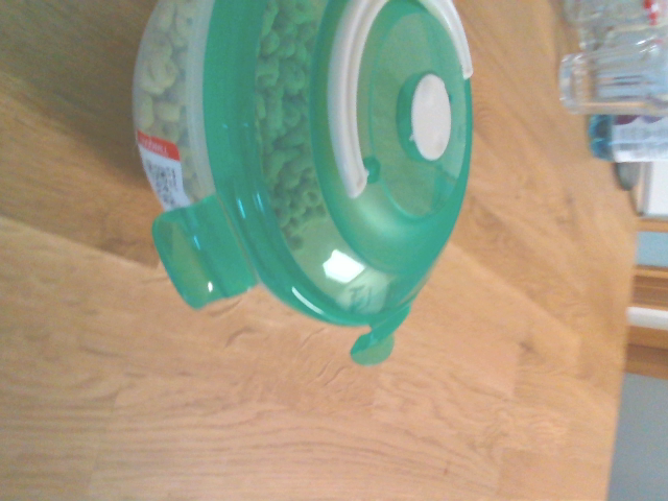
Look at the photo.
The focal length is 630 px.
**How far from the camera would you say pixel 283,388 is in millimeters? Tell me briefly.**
About 368 mm from the camera.

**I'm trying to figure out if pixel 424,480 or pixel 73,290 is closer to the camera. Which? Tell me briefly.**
The nearer one is pixel 73,290.

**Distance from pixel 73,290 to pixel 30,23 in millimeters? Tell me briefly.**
Looks like 105 mm.

